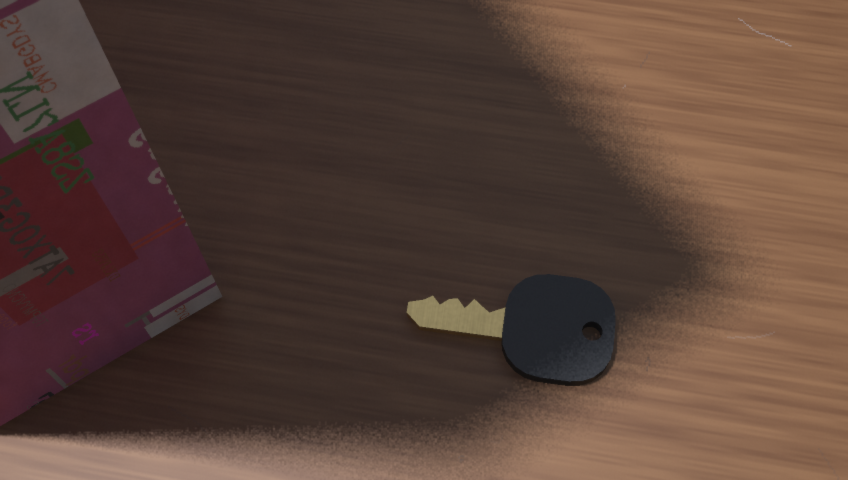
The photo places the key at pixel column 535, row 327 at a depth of 21.4 cm.
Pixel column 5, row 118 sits 14.2 cm from the camera.
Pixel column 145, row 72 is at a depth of 24.4 cm.
